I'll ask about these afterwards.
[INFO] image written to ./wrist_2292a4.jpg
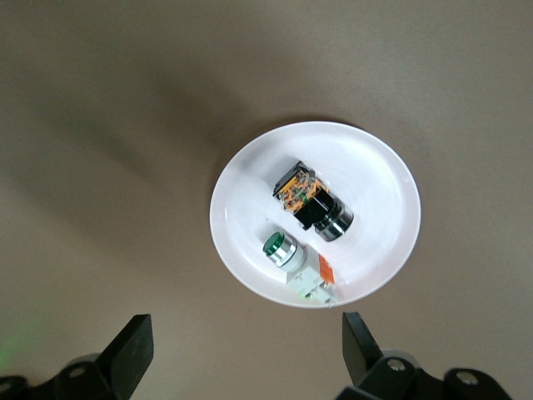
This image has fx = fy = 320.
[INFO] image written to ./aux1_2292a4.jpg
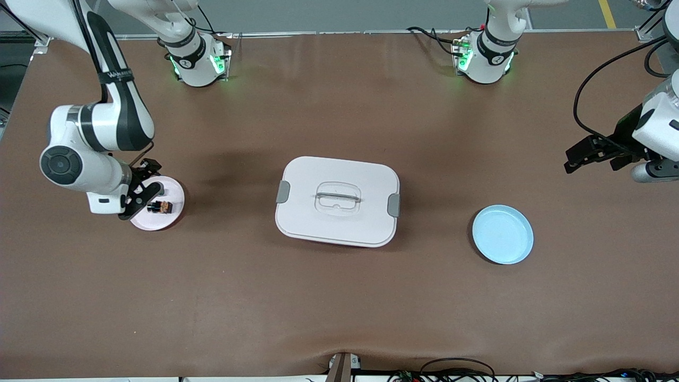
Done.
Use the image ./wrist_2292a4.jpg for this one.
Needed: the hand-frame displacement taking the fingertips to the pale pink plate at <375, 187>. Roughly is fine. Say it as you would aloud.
Ten centimetres to the right, then six centimetres up, then twelve centimetres forward
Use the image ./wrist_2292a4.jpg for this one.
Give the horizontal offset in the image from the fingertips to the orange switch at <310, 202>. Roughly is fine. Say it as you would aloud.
Five centimetres to the right
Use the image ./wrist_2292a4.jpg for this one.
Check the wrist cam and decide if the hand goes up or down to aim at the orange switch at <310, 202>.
Up
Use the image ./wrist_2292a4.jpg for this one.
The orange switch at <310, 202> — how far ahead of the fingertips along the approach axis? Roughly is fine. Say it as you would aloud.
Ten centimetres
